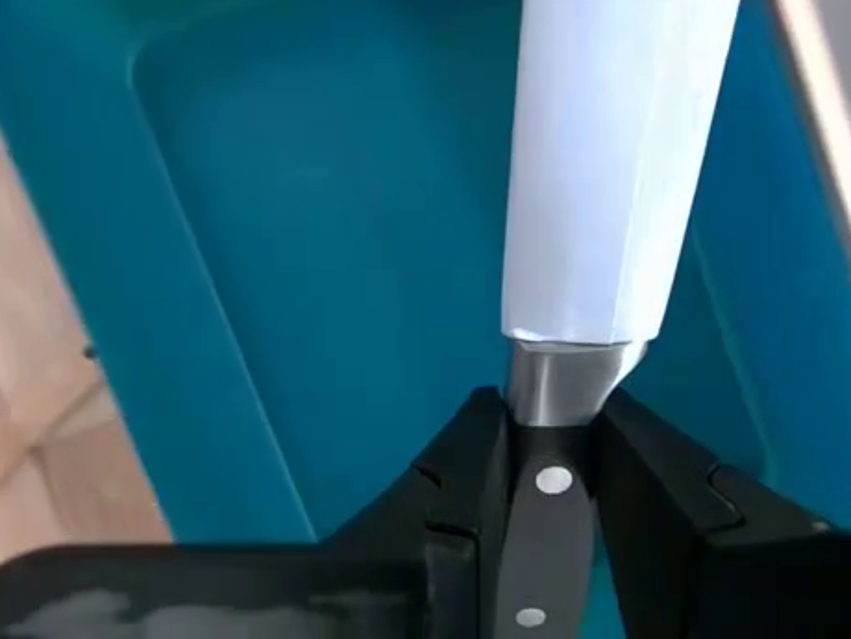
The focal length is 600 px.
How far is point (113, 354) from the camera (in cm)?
14.9
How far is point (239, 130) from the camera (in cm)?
20.5
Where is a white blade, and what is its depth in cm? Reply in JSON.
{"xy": [626, 30], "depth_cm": 7.4}
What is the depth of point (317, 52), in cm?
20.6
